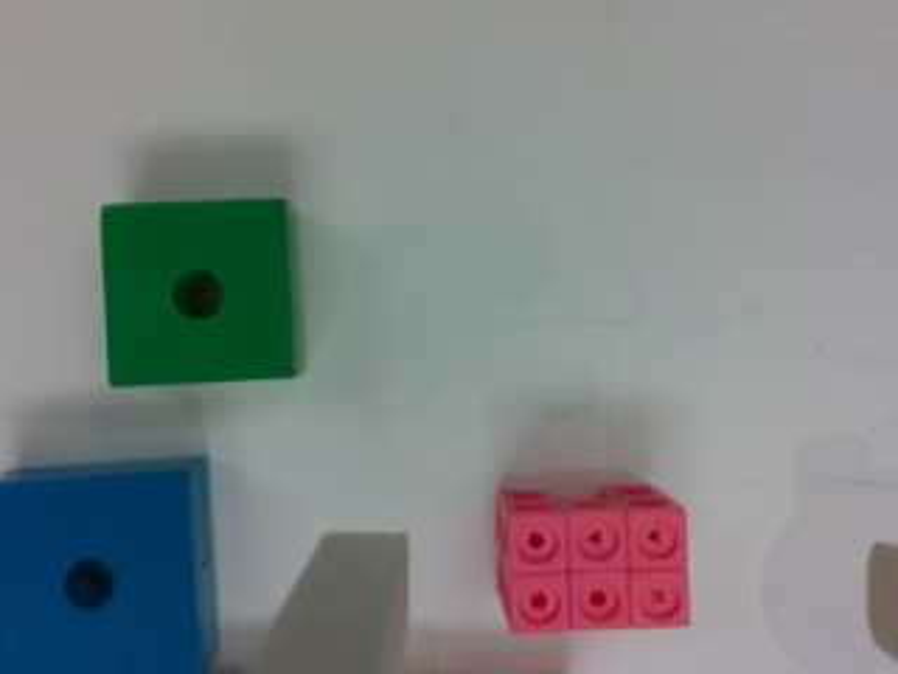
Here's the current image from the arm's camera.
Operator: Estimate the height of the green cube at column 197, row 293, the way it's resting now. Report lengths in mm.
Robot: ~29 mm.
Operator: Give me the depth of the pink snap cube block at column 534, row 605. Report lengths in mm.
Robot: ~288 mm.
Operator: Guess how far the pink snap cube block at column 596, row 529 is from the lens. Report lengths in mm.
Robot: ~285 mm.
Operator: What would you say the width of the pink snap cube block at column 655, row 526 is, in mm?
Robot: ~18 mm.
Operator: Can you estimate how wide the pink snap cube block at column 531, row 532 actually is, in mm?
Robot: ~22 mm.
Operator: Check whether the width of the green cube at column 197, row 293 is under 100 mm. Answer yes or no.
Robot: Yes.
